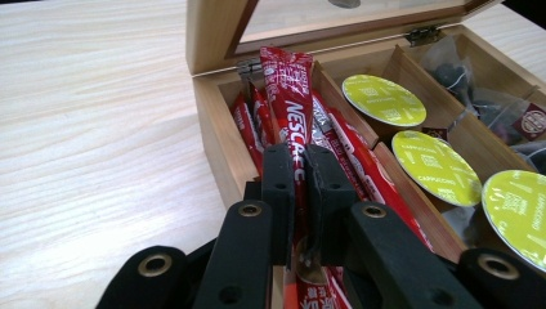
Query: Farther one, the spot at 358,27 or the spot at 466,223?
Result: the spot at 358,27
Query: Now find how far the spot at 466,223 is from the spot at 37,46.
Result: ~39 centimeters
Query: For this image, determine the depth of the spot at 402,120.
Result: ~16 centimeters
